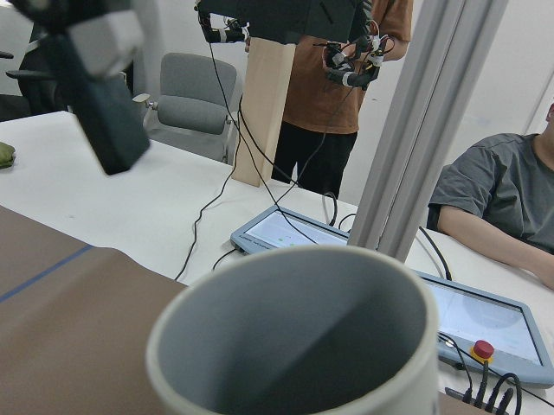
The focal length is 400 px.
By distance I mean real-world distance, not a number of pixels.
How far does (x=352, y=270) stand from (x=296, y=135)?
135.8 cm

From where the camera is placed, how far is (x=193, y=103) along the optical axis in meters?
2.37

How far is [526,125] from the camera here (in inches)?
79.21

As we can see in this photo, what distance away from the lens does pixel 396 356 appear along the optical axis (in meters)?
0.15

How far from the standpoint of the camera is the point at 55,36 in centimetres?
22.7

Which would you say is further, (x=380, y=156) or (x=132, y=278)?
(x=132, y=278)

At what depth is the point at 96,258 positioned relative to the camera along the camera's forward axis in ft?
1.90

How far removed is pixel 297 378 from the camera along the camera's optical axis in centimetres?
16.8

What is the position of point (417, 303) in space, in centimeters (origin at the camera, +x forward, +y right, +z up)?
(12.8, 4.5, -3.1)

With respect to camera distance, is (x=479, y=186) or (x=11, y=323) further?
(x=479, y=186)

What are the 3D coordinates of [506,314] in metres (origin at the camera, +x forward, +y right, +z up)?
(0.776, 0.444, -0.210)

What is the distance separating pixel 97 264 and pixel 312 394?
1.583ft

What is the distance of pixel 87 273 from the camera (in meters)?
0.55

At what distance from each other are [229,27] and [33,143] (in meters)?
0.65

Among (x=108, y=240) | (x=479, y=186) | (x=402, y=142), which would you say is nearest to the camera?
(x=402, y=142)

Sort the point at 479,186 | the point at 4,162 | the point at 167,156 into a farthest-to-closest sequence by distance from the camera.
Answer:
the point at 167,156 → the point at 479,186 → the point at 4,162

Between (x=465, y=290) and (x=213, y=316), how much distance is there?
808 millimetres

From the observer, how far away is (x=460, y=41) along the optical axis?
323 millimetres

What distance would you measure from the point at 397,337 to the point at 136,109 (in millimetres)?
230

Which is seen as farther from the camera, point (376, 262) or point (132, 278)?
point (132, 278)

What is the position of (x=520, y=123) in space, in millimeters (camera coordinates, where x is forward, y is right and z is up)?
(2018, 1226, 420)

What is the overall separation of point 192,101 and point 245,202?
151.3 cm

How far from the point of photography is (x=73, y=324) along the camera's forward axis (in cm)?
47.2
